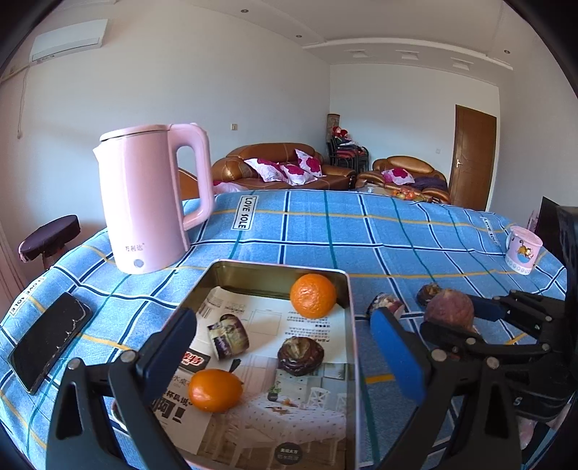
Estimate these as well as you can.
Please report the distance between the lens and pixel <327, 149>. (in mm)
Roughly 4104 millimetres.
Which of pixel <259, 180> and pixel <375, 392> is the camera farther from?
Pixel <259, 180>.
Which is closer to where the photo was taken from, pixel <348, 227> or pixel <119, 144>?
Pixel <119, 144>.
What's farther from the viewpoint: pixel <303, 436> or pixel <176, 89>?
Pixel <176, 89>.
